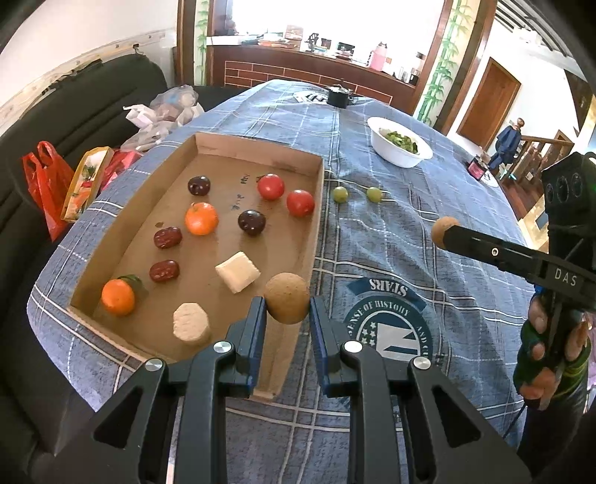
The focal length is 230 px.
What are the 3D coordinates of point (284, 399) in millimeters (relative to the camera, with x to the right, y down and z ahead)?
(-2, 130, 160)

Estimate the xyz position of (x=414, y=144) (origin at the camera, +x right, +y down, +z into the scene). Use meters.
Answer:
(0.277, -0.217, 0.410)

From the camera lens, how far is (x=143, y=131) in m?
0.73

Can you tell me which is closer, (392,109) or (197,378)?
(197,378)

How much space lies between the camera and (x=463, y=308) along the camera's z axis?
234 millimetres

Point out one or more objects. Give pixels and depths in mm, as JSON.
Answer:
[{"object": "worktop", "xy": [392, 238], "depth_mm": 282}, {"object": "round brown fruit", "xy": [287, 302], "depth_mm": 114}]

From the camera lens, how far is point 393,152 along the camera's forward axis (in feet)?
1.23

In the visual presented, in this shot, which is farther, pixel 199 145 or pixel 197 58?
pixel 197 58

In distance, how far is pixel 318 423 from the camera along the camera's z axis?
0.15 meters

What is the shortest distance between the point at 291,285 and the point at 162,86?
1512mm

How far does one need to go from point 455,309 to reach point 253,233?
10.82 inches

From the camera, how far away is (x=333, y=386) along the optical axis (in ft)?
0.22

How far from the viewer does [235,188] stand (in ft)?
0.97

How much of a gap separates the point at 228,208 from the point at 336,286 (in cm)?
15.6

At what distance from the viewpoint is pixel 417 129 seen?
55.8 cm

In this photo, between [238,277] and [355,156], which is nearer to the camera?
[238,277]

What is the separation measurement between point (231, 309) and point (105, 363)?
0.458 ft

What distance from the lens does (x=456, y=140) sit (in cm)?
290.2
